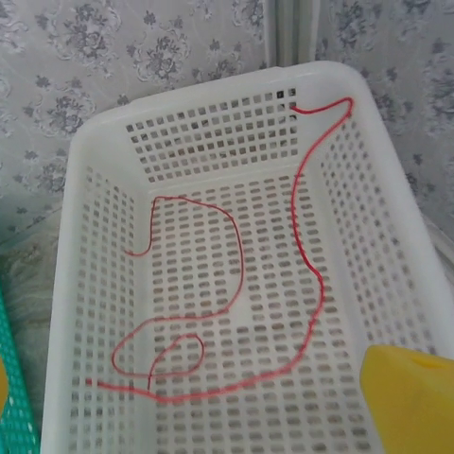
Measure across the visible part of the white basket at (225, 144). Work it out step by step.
Physical size ~ 26.5 cm
Edge pixels: (58, 258), (435, 258)
Size in pixels = 435 - 58 = 377 px
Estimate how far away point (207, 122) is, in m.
0.36
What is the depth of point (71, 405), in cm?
25.8
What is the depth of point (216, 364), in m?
0.33
